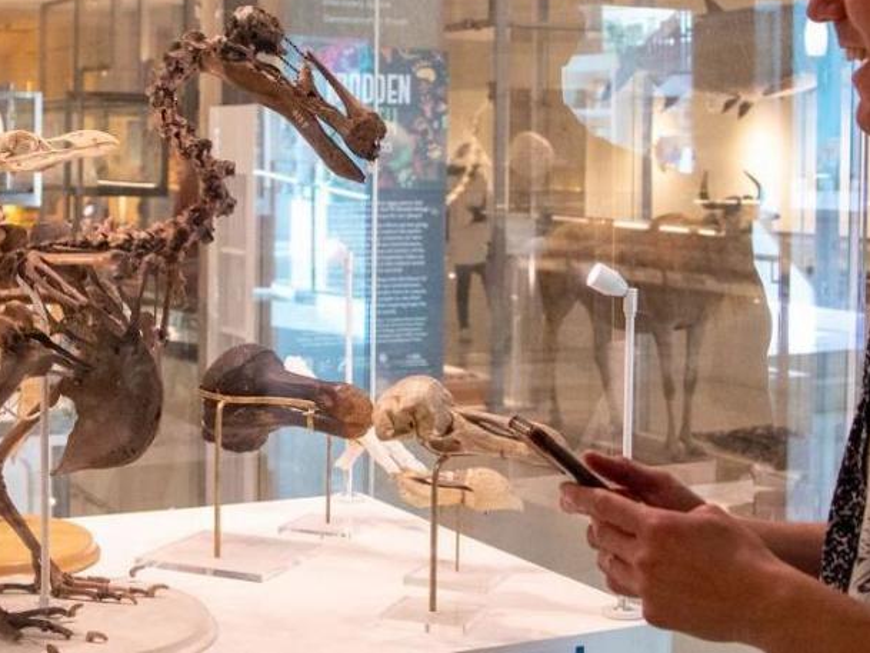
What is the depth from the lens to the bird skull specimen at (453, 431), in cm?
289.8
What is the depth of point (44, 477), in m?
2.818
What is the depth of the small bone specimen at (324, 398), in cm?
319.1
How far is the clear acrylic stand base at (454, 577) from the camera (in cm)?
316.0
